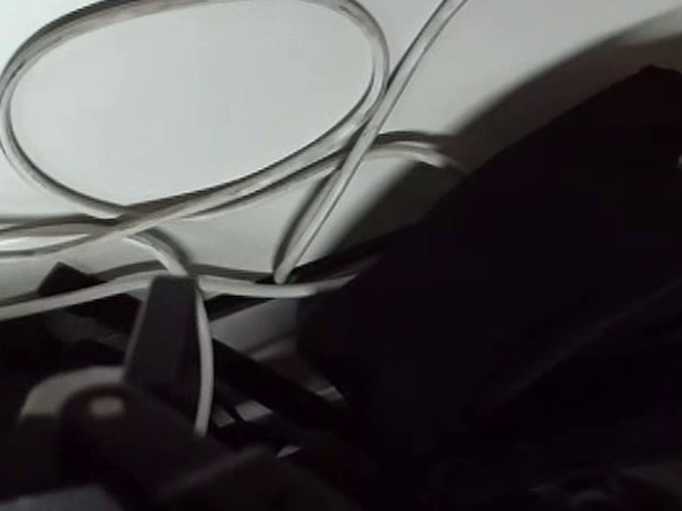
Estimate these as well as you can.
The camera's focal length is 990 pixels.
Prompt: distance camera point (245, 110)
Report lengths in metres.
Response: It's about 0.571 m away.

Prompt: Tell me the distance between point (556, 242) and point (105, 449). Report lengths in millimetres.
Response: Straight line: 466 mm.

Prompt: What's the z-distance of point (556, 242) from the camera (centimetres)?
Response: The camera is 55.0 cm from point (556, 242).

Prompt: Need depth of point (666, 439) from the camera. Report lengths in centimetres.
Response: Around 48.7 cm.

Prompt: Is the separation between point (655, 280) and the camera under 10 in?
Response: No.

